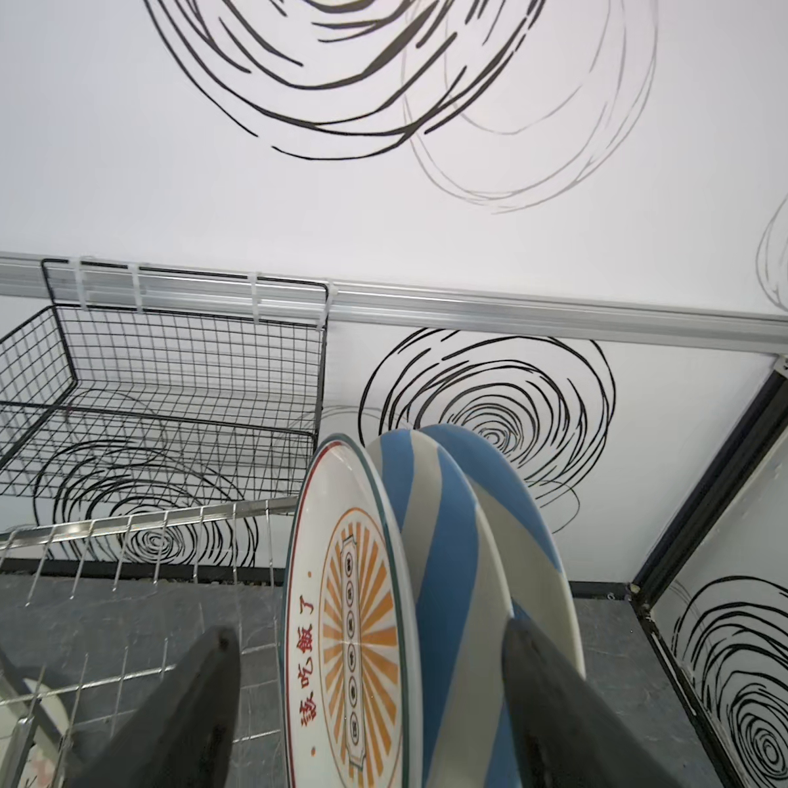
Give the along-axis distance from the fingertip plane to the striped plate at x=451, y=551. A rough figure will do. That'd be 7 cm.
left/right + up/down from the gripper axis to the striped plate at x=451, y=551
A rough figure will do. Move 4 cm right and 5 cm down.
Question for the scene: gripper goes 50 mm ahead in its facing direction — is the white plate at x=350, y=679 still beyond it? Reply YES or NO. YES
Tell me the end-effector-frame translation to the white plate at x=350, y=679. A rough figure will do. You'd move 1 cm left, 13 cm down and 7 cm forward.
